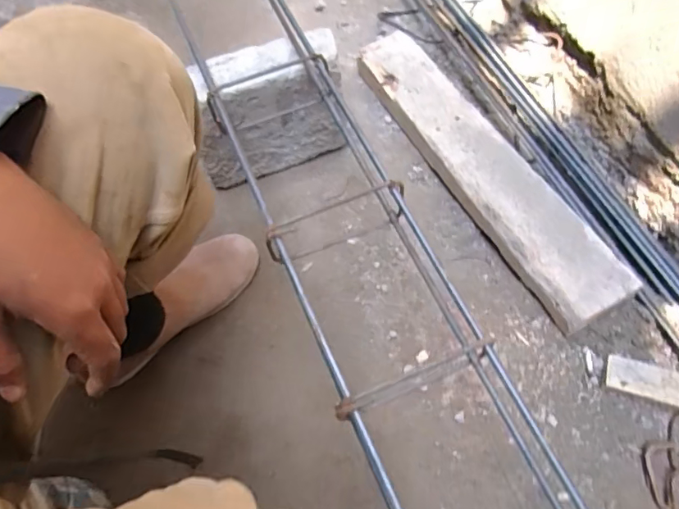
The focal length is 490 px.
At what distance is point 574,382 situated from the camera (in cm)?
63.2

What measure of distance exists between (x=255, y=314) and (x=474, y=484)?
34.7 cm

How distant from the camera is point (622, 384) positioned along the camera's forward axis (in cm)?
60.7

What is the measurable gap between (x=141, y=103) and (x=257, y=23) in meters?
0.782

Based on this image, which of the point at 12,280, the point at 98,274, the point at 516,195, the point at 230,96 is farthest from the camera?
the point at 516,195

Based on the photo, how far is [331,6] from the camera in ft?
3.143

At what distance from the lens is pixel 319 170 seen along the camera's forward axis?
0.798 meters

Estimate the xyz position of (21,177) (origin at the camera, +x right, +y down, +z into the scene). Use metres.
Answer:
(-0.186, -0.047, 0.293)

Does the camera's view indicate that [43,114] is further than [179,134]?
No

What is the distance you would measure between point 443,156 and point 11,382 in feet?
1.980

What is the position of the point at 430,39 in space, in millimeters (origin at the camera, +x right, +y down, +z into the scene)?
(176, -413, 891)

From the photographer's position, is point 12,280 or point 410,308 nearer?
point 12,280

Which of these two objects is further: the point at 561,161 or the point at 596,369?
the point at 561,161

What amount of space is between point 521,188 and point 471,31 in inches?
13.54

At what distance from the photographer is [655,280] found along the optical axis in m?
0.631

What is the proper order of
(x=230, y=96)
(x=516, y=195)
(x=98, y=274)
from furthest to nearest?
1. (x=516, y=195)
2. (x=230, y=96)
3. (x=98, y=274)

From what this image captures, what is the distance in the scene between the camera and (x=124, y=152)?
343 millimetres

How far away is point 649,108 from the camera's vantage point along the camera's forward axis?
0.587 metres

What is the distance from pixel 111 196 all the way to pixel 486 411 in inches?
19.81

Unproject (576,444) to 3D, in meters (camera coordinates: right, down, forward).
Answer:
(0.284, 0.222, 0.606)

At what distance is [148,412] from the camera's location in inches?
26.07

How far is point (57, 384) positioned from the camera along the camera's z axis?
1.316ft

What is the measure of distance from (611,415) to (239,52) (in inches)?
26.00
